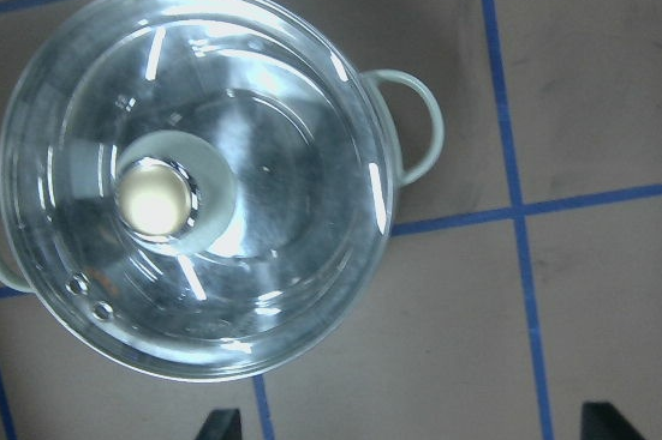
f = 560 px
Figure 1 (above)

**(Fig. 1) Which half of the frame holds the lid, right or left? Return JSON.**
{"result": "left"}

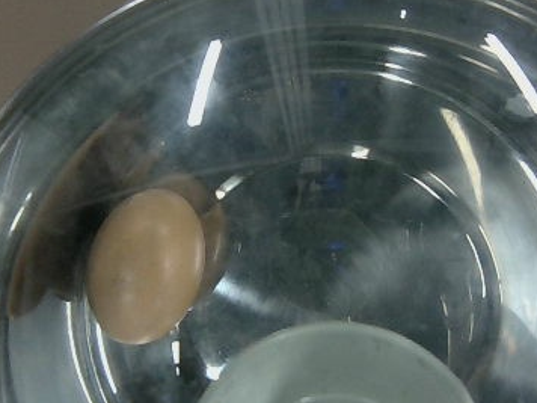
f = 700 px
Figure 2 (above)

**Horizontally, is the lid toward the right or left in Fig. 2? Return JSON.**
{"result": "right"}

